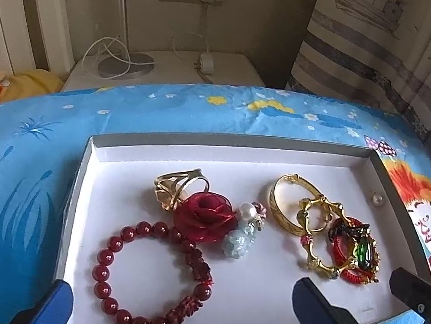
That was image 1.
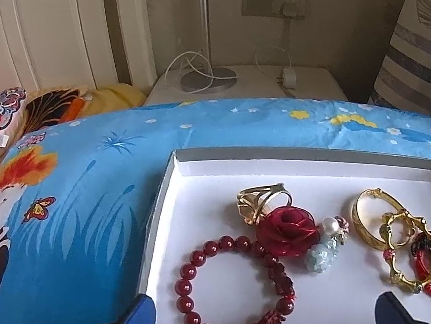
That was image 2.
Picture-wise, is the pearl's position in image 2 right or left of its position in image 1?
Right
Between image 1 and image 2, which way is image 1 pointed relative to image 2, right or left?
Right
